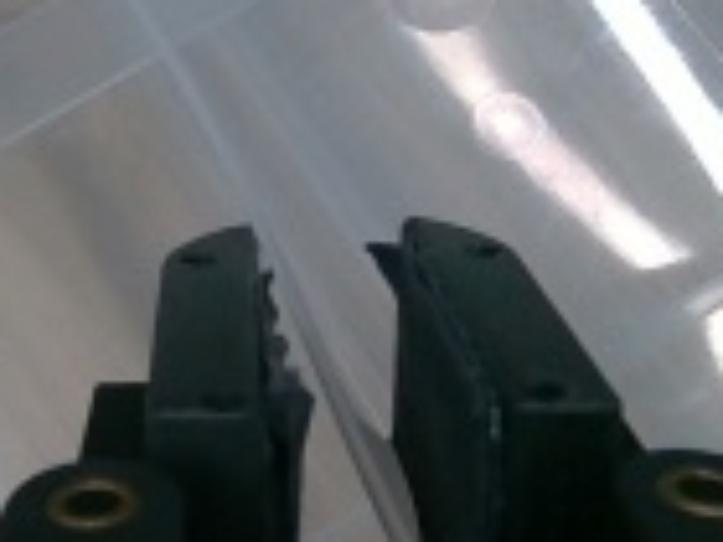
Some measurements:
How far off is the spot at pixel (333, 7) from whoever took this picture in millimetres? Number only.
325
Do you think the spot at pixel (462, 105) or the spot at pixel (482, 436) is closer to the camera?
spot at pixel (482, 436)
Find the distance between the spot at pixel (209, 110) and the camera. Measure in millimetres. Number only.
314
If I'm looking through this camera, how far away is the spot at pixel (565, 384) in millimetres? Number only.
78
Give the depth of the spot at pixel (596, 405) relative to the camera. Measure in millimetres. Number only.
76
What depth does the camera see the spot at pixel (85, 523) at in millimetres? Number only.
66
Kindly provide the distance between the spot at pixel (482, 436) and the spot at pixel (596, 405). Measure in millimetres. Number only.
8
